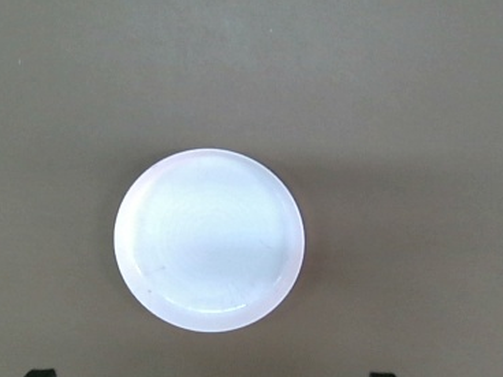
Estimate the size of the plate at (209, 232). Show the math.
Real size: about 18.5 cm
Edge pixels: (114, 240), (304, 240)
Size in the image = 304 - 114 = 190 px
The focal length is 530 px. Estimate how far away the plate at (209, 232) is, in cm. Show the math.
Depth = focal length * real size / size in the image = 530 * 18.5 / 190 = 51.6 cm
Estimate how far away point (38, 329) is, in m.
0.55
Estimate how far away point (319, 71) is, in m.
0.50
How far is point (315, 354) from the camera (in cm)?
55.2
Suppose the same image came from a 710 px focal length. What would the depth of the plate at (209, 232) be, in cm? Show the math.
Depth = focal length * real size / size in the image = 710 * 18.5 / 190 = 69.1 cm
